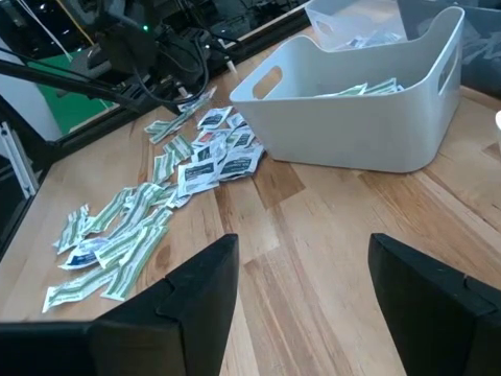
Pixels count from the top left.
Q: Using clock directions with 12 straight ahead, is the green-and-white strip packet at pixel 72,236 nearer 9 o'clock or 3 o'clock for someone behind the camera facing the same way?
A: 9 o'clock
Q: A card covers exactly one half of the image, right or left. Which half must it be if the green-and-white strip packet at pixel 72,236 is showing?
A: right
